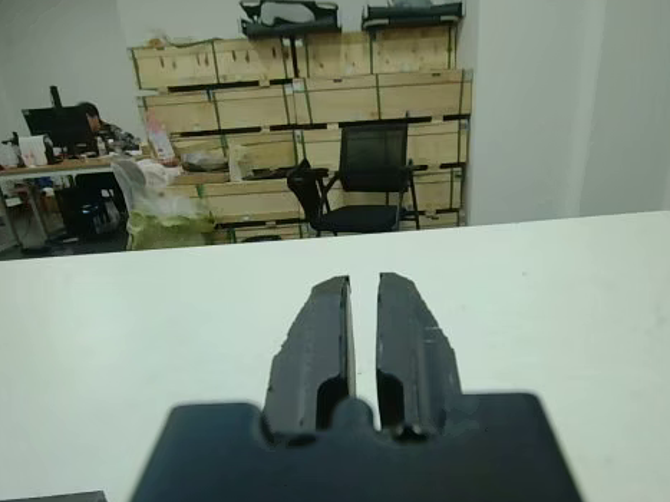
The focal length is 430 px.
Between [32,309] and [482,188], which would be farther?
[482,188]

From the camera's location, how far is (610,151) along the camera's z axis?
7.980 ft

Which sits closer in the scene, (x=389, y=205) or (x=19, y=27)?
(x=389, y=205)

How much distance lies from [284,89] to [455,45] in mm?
1141

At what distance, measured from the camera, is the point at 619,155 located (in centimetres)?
242.4

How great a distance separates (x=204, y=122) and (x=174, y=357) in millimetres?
2984

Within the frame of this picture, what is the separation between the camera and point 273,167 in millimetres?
3086

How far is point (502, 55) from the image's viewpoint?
8.114 feet

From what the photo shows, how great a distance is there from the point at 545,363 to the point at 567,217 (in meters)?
2.641

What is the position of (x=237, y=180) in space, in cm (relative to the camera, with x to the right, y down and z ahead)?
(-63.4, -45.7, 292.3)

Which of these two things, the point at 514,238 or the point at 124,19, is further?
the point at 124,19

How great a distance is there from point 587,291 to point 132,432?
411mm

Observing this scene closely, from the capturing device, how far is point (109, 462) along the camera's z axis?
0.798 ft

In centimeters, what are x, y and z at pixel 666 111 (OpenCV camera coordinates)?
(182.4, -77.3, 231.4)

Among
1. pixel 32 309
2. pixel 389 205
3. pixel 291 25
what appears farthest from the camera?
pixel 291 25

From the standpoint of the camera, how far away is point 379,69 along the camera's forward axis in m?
2.970

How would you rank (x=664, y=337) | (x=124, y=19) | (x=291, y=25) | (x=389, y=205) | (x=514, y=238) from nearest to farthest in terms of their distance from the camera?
(x=664, y=337)
(x=514, y=238)
(x=389, y=205)
(x=291, y=25)
(x=124, y=19)

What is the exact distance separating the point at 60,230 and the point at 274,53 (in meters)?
2.536

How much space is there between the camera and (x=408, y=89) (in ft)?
8.932

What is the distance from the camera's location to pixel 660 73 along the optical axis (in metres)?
2.283

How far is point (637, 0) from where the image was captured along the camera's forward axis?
224.2 cm

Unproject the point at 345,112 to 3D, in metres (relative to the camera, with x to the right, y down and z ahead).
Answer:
(0.068, -0.857, 2.792)

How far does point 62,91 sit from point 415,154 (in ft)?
12.023
